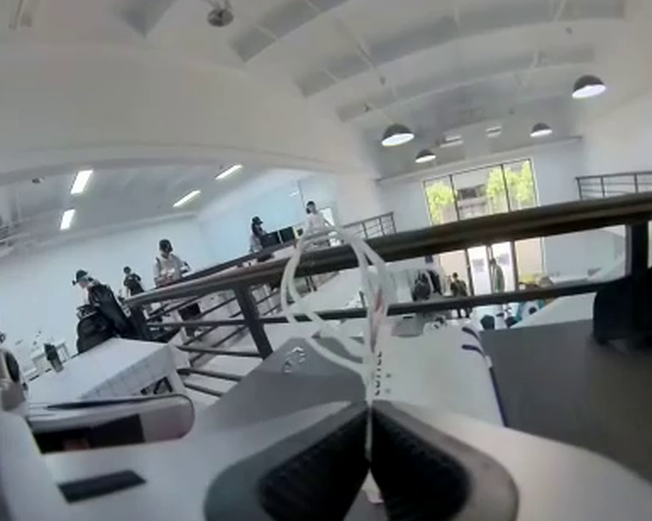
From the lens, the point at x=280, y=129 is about 3812 mm away.
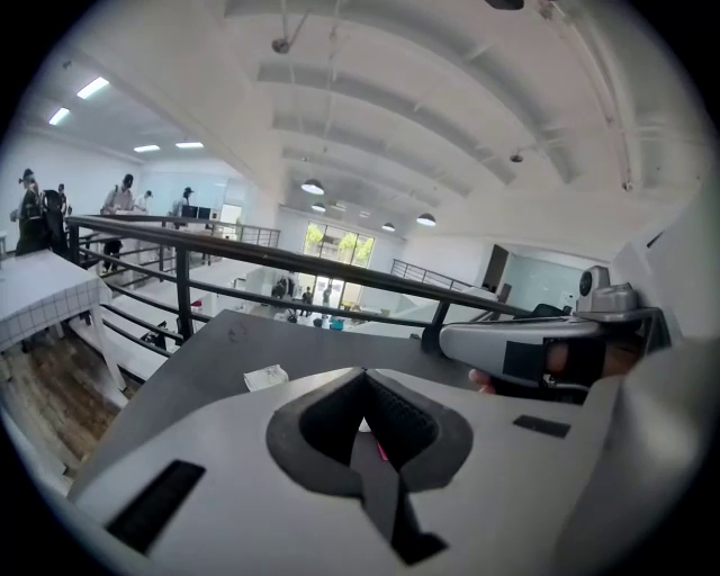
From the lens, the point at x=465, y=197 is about 4807 mm away.
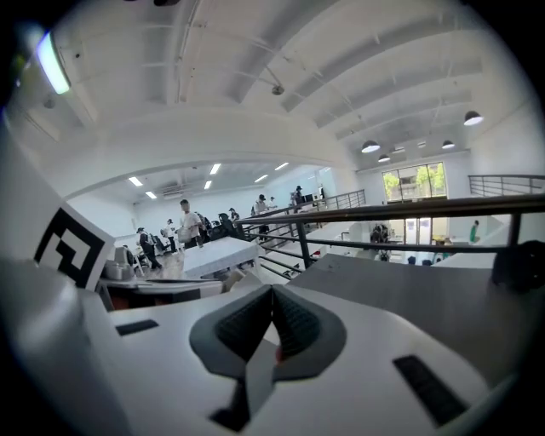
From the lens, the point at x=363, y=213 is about 654 mm away.
